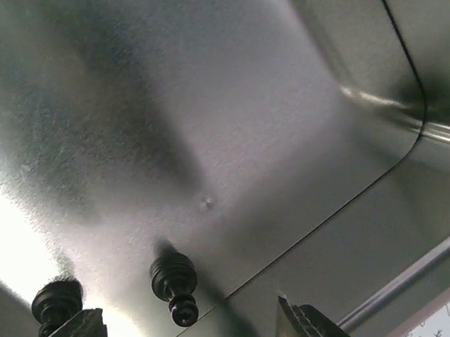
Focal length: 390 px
Find the distance between the black pawn and the camera. Say it as you would aloud. -> Thirteen centimetres
